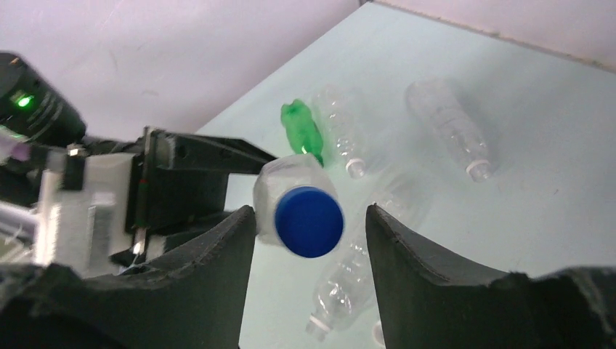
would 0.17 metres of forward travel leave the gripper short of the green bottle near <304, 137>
yep
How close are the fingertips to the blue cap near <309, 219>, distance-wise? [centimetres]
1.8 centimetres
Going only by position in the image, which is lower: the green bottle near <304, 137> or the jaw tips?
the jaw tips
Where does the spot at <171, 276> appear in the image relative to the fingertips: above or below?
below
